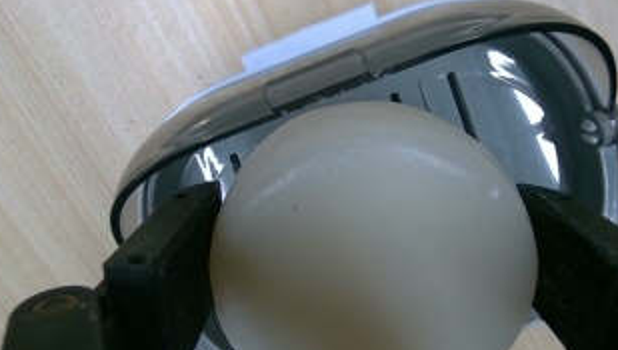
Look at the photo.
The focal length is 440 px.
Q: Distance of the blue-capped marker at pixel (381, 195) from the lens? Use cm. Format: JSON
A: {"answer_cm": null}
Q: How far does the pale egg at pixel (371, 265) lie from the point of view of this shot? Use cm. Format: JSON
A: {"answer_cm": 7}
